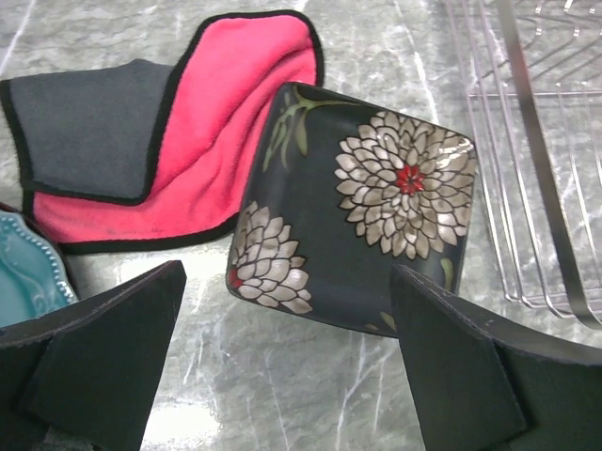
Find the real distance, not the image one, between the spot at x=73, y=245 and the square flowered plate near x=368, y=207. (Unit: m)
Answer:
0.244 m
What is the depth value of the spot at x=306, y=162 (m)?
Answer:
0.323 m
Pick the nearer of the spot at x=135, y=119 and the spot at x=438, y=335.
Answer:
the spot at x=438, y=335
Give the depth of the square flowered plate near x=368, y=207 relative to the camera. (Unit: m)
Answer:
0.329 m
